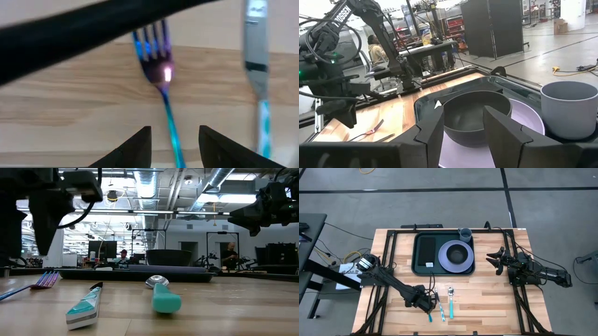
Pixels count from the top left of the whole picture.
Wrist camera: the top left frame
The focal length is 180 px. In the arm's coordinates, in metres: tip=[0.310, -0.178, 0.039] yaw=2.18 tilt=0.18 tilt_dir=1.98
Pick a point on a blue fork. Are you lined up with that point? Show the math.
Blue fork: pixel (168, 106)
Spot straight below the gripper: (162, 103)
Error right in the image ~ 0.004 m
Error up in the image ~ -0.003 m
Image right, in the arm's axes = (cos(yaw), sin(yaw)) = (cos(2.18), sin(2.18)) = (-0.572, 0.820)
Image up, in the arm's axes = (-sin(yaw), cos(yaw)) = (-0.820, -0.572)
Move = error right * image right + error up * image up = 0.004 * (-0.572, 0.820) + (-0.003) * (-0.820, -0.572) = (0.000, 0.005) m
New position = tip + move = (0.310, -0.178) + (0.000, 0.005) = (0.310, -0.173) m
Length of the move = sqrt(0.000**2 + 0.005**2) = 0.005 m
Lined up (within 0.02 m)? 0.005 < 0.02, so yes
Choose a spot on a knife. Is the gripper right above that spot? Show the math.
Knife: pixel (256, 67)
Spot straight below the gripper: (162, 103)
Error right in the image ~ 0.083 m
Error up in the image ~ 0.028 m
Image right, in the arm's axes = (cos(yaw), sin(yaw)) = (cos(2.18), sin(2.18)) = (-0.572, 0.820)
Image up, in the arm's axes = (-sin(yaw), cos(yaw)) = (-0.820, -0.572)
Move = error right * image right + error up * image up = 0.083 * (-0.572, 0.820) + 0.028 * (-0.820, -0.572) = (-0.070, 0.052) m
New position = tip + move = (0.310, -0.178) + (-0.070, 0.052) = (0.240, -0.126) m
Length of the move = sqrt((-0.070)**2 + 0.052**2) = 0.087 m
Lined up (within 0.02 m)? 0.087 >= 0.02, so no
